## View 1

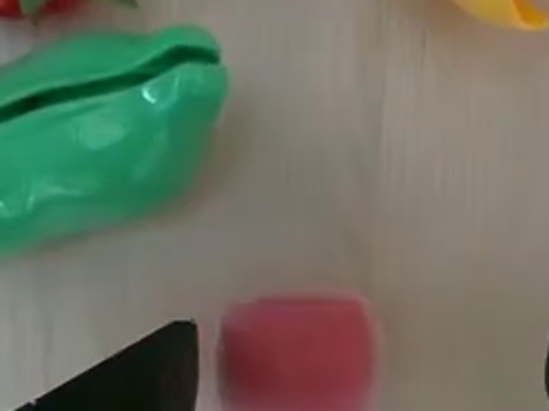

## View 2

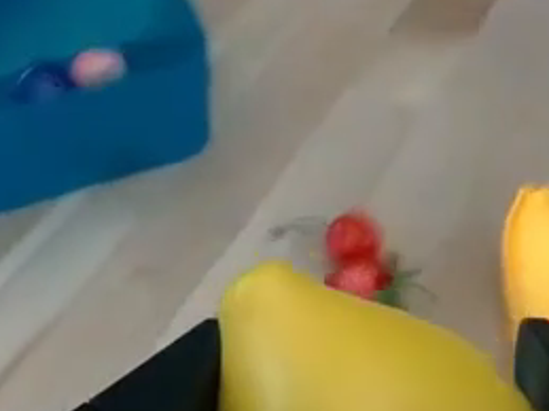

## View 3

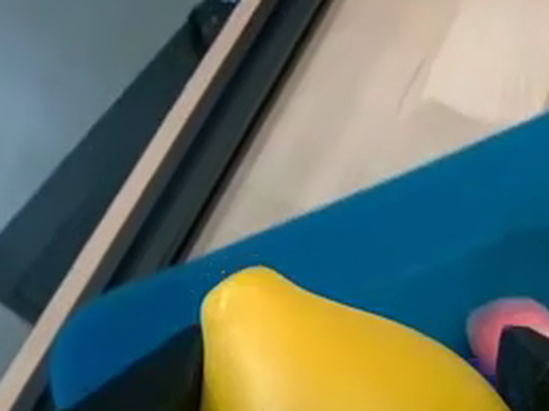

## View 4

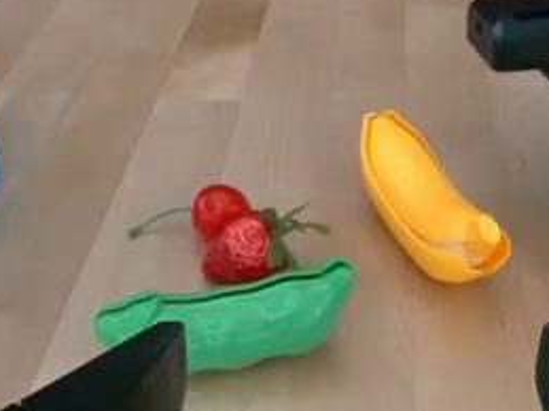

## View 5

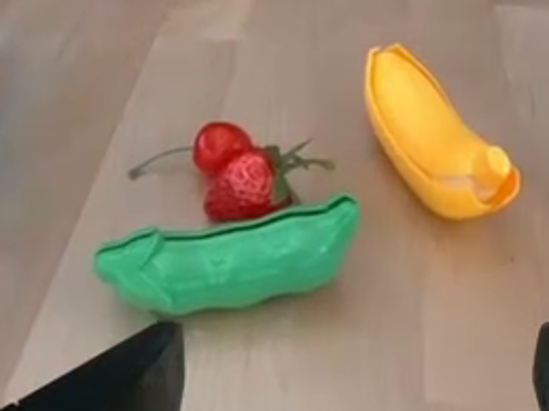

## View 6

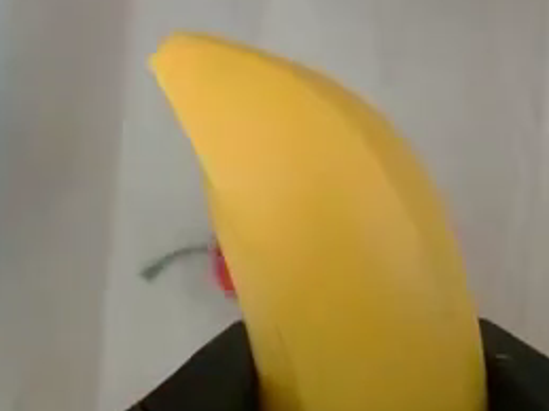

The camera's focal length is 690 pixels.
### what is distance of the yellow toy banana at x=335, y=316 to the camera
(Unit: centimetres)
approx. 7.6 centimeters

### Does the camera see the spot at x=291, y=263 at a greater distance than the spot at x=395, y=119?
no

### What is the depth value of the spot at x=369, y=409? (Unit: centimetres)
approx. 7.5 centimeters

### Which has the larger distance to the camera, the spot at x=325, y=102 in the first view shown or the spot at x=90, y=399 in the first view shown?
the spot at x=325, y=102 in the first view shown

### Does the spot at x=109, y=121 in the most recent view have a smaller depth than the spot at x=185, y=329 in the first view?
no

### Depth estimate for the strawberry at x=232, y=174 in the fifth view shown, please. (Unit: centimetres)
approx. 26.3 centimeters

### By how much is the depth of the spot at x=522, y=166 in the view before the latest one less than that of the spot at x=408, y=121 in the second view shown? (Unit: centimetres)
7.0 centimeters

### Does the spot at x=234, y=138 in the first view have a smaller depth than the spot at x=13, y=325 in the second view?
yes

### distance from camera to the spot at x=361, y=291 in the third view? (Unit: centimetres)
approx. 24.0 centimeters

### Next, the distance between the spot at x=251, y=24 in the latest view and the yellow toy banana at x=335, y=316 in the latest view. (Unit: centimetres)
approx. 17.1 centimeters

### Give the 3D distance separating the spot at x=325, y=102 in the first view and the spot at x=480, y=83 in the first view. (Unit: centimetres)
approx. 2.9 centimeters

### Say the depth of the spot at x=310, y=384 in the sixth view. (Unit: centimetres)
approx. 7.5 centimeters

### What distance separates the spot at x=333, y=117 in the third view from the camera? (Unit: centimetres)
approx. 27.3 centimeters

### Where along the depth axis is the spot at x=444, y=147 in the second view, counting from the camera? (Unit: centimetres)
approx. 35.7 centimeters

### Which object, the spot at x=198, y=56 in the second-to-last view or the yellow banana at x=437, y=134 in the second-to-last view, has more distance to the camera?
the spot at x=198, y=56 in the second-to-last view

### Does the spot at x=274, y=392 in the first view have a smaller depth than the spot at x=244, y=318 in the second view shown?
no

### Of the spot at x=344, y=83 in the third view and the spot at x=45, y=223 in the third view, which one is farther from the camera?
the spot at x=45, y=223 in the third view

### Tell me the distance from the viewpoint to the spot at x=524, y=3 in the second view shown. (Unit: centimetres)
approx. 42.5 centimeters

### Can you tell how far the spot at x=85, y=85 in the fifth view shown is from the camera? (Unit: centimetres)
approx. 34.7 centimeters

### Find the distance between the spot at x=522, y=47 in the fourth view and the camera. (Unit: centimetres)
approx. 26.9 centimeters

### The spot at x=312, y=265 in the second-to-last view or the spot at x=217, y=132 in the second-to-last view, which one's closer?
the spot at x=312, y=265 in the second-to-last view

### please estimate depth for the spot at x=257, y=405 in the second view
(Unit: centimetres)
approx. 6.6 centimeters

